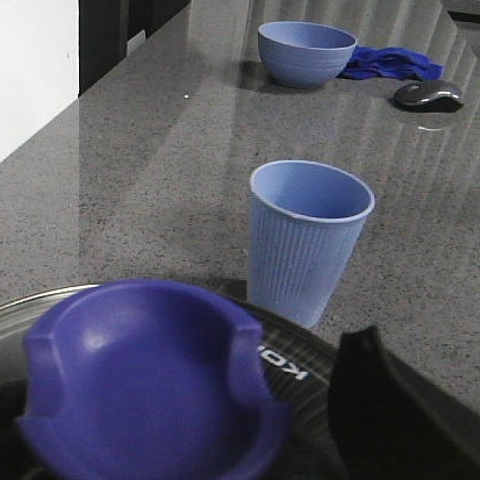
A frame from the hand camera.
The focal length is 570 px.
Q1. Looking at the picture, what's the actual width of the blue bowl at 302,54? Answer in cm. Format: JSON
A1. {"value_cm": 12.6}

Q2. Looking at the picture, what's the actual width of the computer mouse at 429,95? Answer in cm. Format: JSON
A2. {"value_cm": 4.4}

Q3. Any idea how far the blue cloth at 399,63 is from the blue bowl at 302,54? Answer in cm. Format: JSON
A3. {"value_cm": 22.4}

